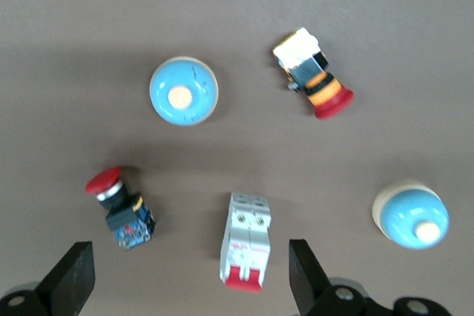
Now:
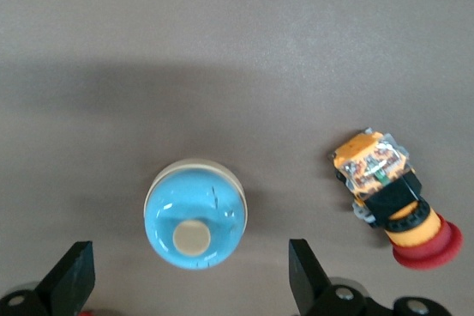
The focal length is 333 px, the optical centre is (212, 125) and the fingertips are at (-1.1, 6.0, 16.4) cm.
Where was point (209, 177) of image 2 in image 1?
[190, 63]
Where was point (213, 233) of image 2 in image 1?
[194, 94]
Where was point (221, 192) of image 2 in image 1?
[199, 71]
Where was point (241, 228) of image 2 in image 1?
[213, 97]
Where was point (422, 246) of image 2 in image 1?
[328, 102]
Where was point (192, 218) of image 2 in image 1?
[180, 85]
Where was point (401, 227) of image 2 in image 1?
[315, 91]
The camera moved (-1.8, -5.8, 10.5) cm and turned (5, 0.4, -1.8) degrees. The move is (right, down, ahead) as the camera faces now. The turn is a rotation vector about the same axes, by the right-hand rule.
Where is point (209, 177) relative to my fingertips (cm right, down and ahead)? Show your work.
In image 1: (190, 63)
Lens distortion: small
Corrected for the turn = (190, 63) rotated by (-5, -0.4, 1.8) degrees = (189, 92)
Shift in y = 92 - 177 = -85 px
Pixels from centre = 92 - 125 = -33 px
Depth = (focal length × move down - pixels from centre × move ahead) / shift = (333 × (-5.8) - (-33) × 10.5) / (-85) = (-1931.4 - (-346.5)) / (-85) = -1584.9 / (-85) = 18.6 cm
Right of the camera = (x - centre x) × depth / focal length = (209 - 212) × 18.6 / 333 = -0.2 cm
Down from the camera = (y - centre y) × depth / focal length = (177 - 125) × 18.6 / 333 = 2.9 cm
From the fingertips = (right, down, depth) - fingertips = (-0.2, 2.9, 18.6) - (-1.1, 6.0, 16.4) = (0.9, -3.1, 2.2) cm
If I closed now, would that point be between the fingertips? no
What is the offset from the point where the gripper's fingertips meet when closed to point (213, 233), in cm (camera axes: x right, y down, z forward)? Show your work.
In image 1: (194, 94)
Lens distortion: small
Corrected for the turn = (194, 94) rotated by (-5, -0.4, 1.8) degrees = (192, 123)
Shift in y = 123 - 233 = -110 px
Pixels from centre = 123 - 125 = -2 px
Depth = (focal length × move down - pixels from centre × move ahead) / shift = (333 × (-5.8) - (-2) × 10.5) / (-110) = (-1931.4 - (-21)) / (-110) = -1910.4 / (-110) = 17.4 cm
Right of the camera = (x - centre x) × depth / focal length = (213 - 212) × 17.4 / 333 = 0.1 cm
Down from the camera = (y - centre y) × depth / focal length = (233 - 125) × 17.4 / 333 = 5.6 cm
From the fingertips = (right, down, depth) - fingertips = (0.1, 5.6, 17.4) - (-1.1, 6.0, 16.4) = (1.2, -0.4, 1.0) cm
If I closed now, would that point be between the fingertips? maybe
